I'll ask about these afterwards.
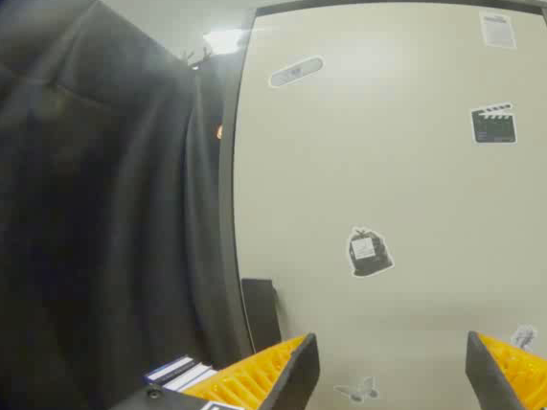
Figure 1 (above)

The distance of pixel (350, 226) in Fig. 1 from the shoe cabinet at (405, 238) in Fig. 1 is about 4 cm.
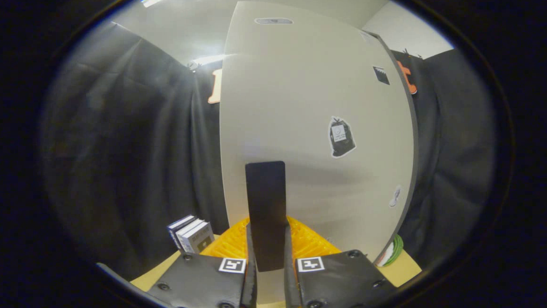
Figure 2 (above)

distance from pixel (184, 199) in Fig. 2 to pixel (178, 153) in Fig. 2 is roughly 30 cm
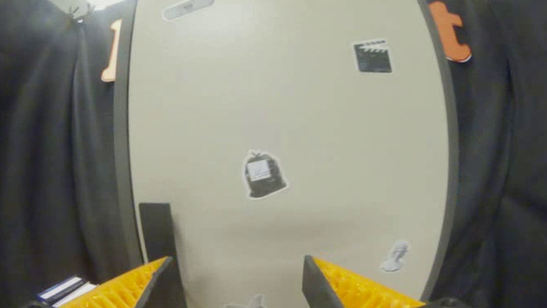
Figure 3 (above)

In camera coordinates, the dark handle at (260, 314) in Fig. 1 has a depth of 25 cm.
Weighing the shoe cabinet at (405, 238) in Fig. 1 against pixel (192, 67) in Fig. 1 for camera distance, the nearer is the shoe cabinet at (405, 238) in Fig. 1.
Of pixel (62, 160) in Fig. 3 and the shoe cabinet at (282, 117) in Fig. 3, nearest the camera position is the shoe cabinet at (282, 117) in Fig. 3.
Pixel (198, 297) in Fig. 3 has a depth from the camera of 24 cm.
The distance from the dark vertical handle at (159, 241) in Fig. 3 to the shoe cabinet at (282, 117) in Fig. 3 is 18 cm.
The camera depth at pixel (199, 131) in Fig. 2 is 83 cm.
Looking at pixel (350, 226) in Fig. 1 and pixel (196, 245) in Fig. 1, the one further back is pixel (196, 245) in Fig. 1.
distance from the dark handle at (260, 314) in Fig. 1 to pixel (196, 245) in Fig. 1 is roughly 76 cm
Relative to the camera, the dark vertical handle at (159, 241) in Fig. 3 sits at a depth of 23 cm.
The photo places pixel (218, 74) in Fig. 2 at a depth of 82 cm.
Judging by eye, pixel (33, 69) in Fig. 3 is 57 cm from the camera.
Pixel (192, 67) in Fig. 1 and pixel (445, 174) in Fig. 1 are 113 cm apart.
